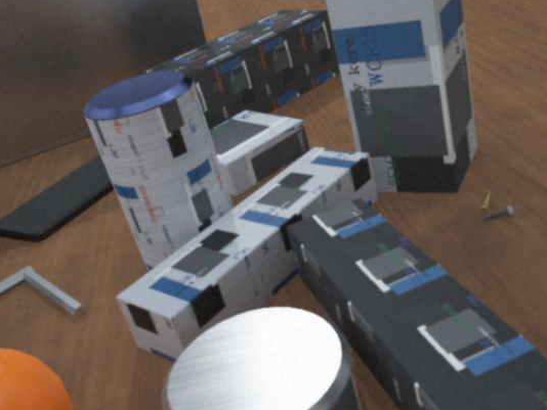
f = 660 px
Operator: The spot at pixel (204, 125) or the phone at pixel (56, 203), which one's closer?
Robot: The spot at pixel (204, 125).
Operator: The can at pixel (159, 160) to the spot at pixel (366, 108), how far?
Robot: 14.3 cm.
Operator: What depth does the camera see the spot at pixel (363, 144) at?
Robot: 44.8 cm.
Operator: How far away from the viewer does the can at pixel (159, 160) sit?
Robot: 37.6 cm.
Operator: From the camera, how far is the box at pixel (256, 147)?
Robot: 51.6 cm.
Operator: For this image, determine the depth of the spot at pixel (375, 281).
Robot: 31.2 cm.
Operator: How far from the camera would you say the spot at pixel (366, 108) is?
Robot: 43.3 cm.
Operator: Camera distance of the spot at pixel (384, 255)?
Robot: 32.9 cm.
